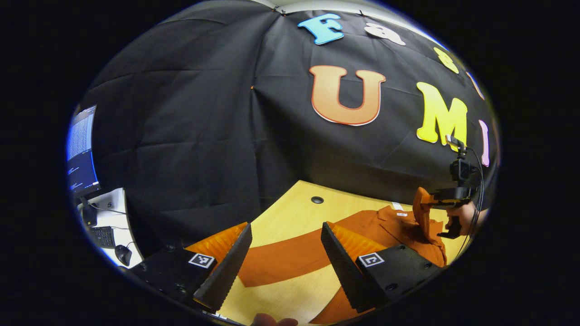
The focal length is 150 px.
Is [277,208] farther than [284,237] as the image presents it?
Yes

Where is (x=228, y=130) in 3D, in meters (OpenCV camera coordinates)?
(-0.262, -0.179, 0.573)

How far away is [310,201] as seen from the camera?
547mm

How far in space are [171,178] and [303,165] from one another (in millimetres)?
607

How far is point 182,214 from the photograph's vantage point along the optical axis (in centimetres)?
52.8

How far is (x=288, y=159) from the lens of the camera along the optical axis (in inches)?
26.84

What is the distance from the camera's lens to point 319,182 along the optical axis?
0.674m

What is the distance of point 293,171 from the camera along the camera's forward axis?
28.04 inches

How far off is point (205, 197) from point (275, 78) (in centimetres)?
69.9

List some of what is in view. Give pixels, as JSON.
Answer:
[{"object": "mouse", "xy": [123, 254]}, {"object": "keyboard", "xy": [102, 236]}, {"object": "sleeve", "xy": [423, 218]}, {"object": "monitor", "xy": [81, 149]}]

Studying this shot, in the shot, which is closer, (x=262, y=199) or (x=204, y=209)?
(x=204, y=209)

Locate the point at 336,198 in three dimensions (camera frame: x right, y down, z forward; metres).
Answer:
(0.207, 0.151, 0.583)

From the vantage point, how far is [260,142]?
2.172 feet

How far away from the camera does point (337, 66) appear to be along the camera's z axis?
1.432 ft

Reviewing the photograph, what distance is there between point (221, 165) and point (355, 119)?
595mm

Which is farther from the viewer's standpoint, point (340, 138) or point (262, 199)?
point (262, 199)

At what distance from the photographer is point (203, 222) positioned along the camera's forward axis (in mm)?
595

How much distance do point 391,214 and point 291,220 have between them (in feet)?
1.305
